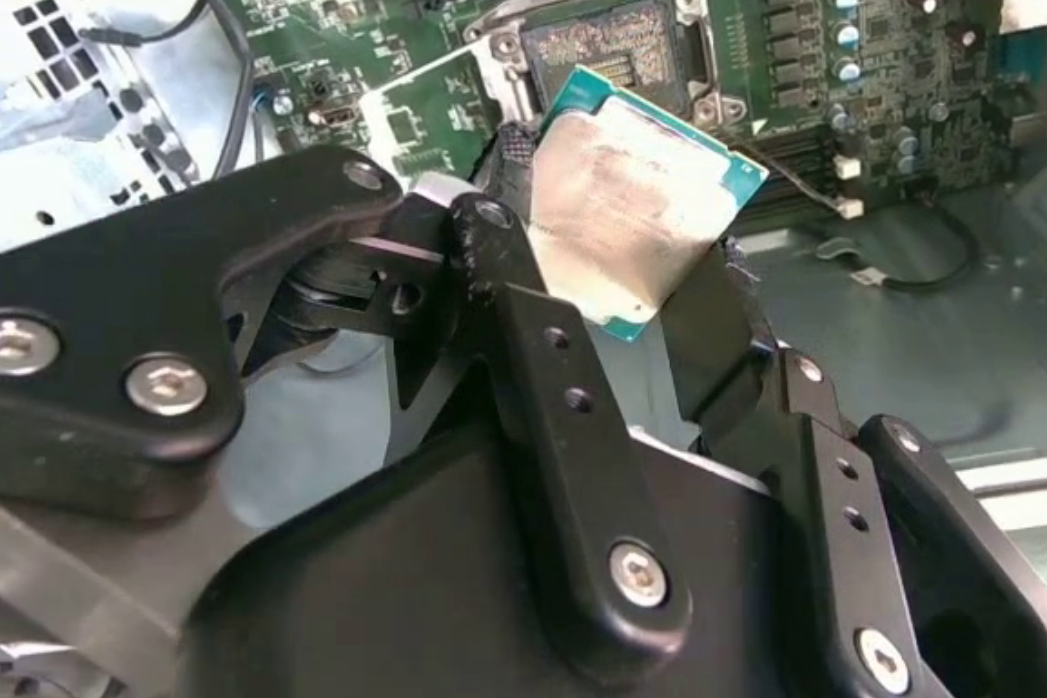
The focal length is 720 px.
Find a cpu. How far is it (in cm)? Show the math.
Position in the image: (628, 216)
Edge pixels: (532, 161), (698, 255)
Apparent span = √((698 - 532)² + (255 - 161)²) = 191 px
Real span ≈ 4.0 cm
Distance from the camera = focal length × real span / apparent span = 720 × 4.0 / 191 = 15.1 cm
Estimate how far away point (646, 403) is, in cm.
26.7
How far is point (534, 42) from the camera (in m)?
0.278
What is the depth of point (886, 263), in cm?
29.7
